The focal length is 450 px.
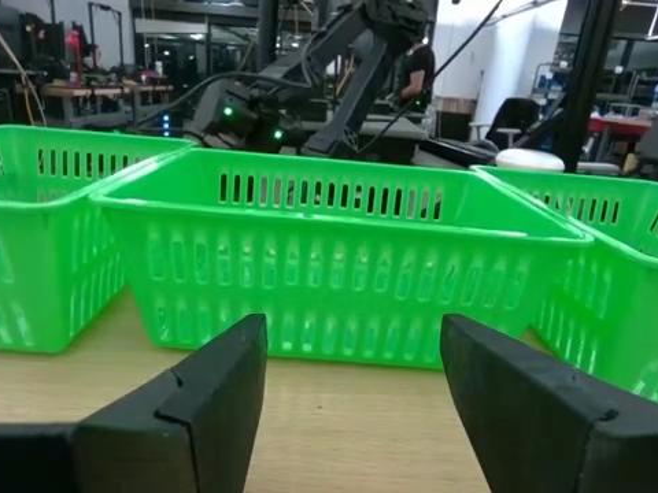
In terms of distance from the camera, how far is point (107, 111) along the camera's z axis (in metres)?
4.99

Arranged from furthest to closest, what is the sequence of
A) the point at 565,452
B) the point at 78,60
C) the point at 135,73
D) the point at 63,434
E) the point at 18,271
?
1. the point at 135,73
2. the point at 78,60
3. the point at 18,271
4. the point at 565,452
5. the point at 63,434

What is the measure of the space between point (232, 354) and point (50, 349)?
17.6 centimetres

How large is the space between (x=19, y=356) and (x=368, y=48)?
655mm

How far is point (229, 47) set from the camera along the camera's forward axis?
208.49 inches

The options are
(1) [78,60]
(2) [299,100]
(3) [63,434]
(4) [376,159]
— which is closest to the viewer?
(3) [63,434]

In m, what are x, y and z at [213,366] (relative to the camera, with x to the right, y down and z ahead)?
(-0.020, 0.020, 0.074)

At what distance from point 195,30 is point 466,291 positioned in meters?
5.78

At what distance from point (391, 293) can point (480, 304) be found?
0.04 meters

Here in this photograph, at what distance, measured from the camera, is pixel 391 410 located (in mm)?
198

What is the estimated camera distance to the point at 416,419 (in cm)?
19.4

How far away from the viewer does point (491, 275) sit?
19.6cm

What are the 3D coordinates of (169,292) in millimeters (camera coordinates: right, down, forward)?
(-73, 21, 199)

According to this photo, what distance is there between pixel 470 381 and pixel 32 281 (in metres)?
0.19

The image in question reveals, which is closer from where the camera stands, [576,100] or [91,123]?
[576,100]

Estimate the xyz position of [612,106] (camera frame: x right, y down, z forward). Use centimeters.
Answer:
(332.3, -165.1, 530.4)

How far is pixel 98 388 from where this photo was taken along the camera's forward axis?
0.19 m

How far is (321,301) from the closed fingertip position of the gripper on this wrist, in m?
0.10

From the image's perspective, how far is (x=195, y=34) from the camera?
5154 mm

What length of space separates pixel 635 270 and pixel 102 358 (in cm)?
24.3

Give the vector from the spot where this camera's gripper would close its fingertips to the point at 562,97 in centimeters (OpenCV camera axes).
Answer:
(34.7, -24.5, 57.2)

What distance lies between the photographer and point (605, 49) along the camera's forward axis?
650 mm

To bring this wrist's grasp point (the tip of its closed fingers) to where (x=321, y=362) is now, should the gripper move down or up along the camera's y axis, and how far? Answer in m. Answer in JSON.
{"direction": "down", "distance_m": 0.038}

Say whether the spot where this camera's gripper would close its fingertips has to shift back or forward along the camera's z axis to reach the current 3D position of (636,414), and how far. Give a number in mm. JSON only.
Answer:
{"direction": "back", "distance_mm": 49}

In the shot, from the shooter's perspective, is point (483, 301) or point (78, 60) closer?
point (483, 301)

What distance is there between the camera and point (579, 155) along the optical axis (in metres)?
0.69
